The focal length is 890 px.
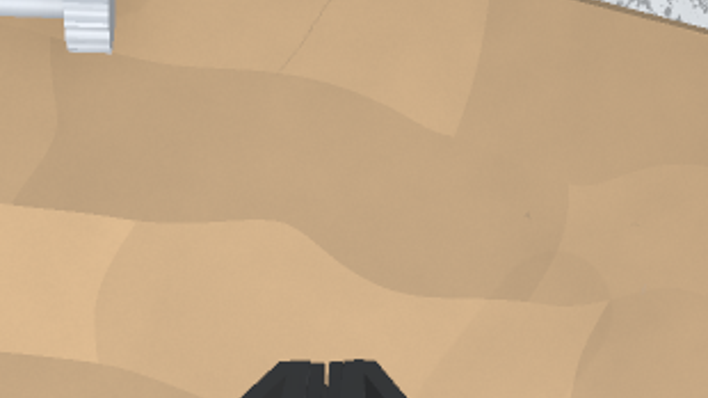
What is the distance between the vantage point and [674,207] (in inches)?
9.49

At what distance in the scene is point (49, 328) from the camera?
0.213 metres

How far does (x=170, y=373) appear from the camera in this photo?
220mm

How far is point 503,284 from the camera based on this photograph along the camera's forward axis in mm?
234

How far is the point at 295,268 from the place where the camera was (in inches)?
8.76

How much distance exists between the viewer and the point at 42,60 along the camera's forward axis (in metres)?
0.204

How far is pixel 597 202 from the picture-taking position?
9.30 inches
